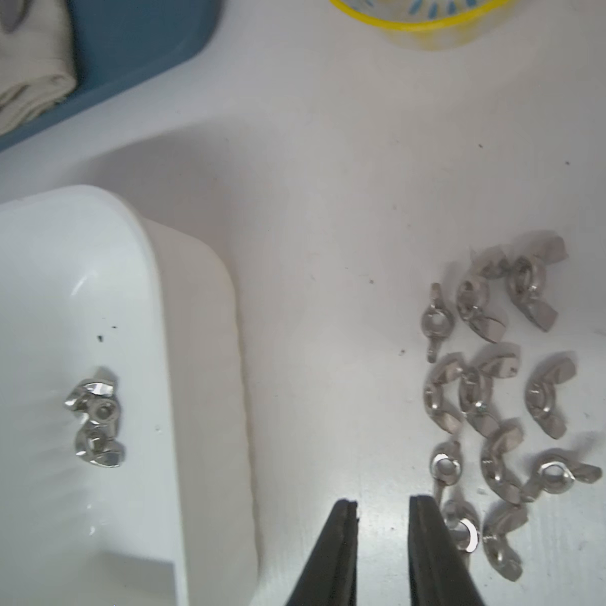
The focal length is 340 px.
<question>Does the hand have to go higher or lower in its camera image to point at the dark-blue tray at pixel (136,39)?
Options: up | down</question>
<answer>up</answer>
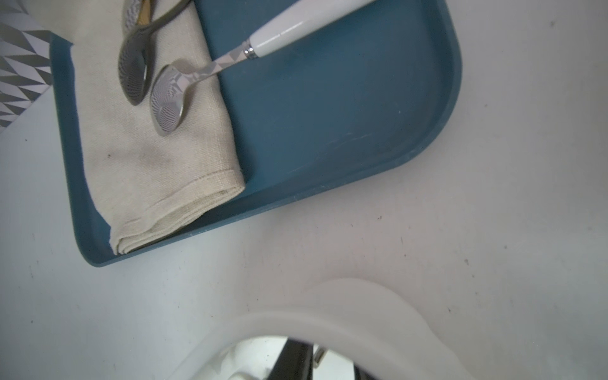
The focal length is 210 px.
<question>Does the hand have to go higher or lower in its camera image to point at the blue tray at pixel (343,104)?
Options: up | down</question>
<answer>up</answer>
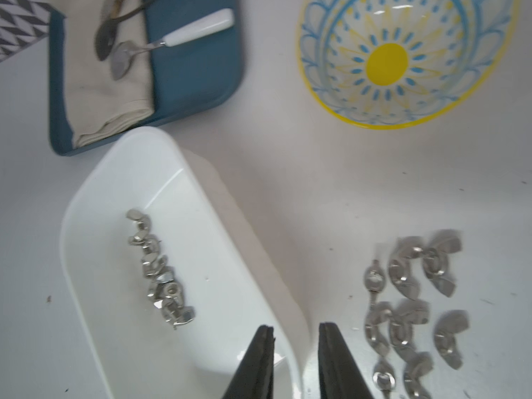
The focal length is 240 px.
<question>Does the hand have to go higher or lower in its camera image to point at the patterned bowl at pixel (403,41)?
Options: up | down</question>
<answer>up</answer>
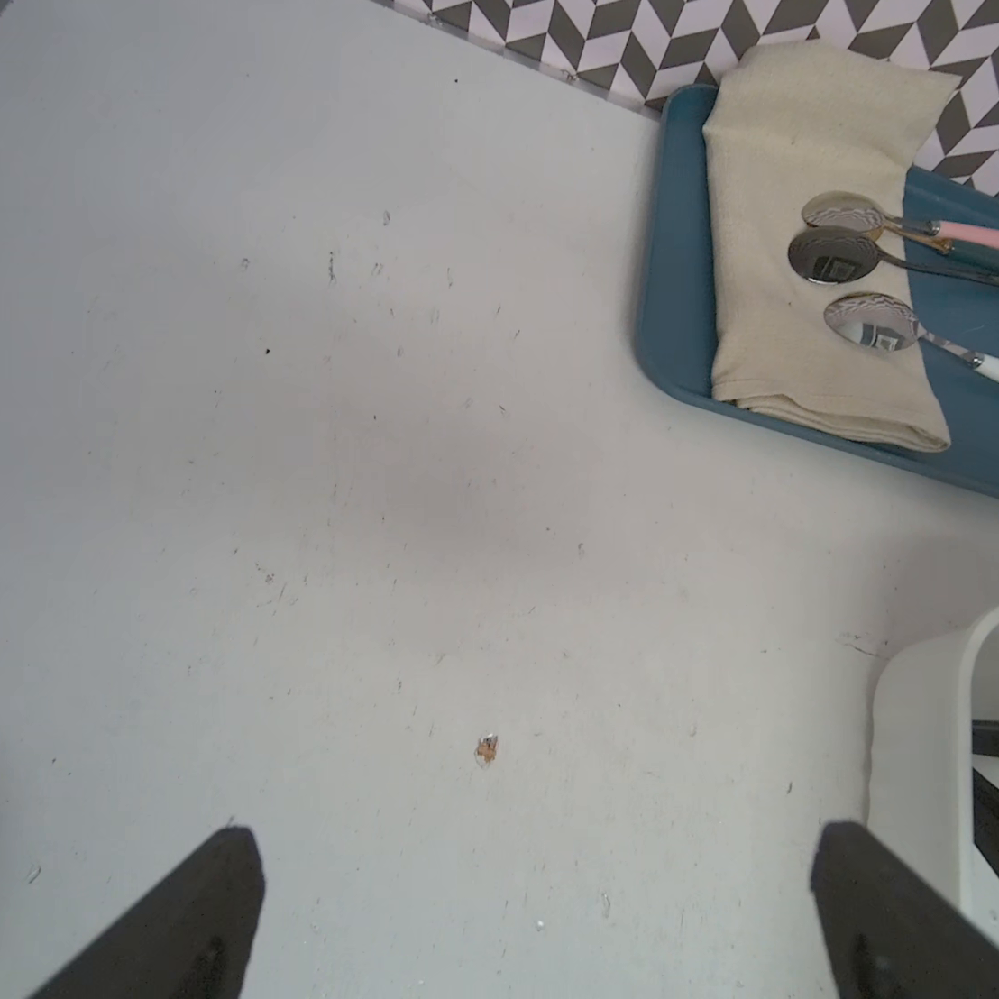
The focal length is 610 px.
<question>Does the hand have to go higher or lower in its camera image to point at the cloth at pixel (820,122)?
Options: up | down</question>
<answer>up</answer>
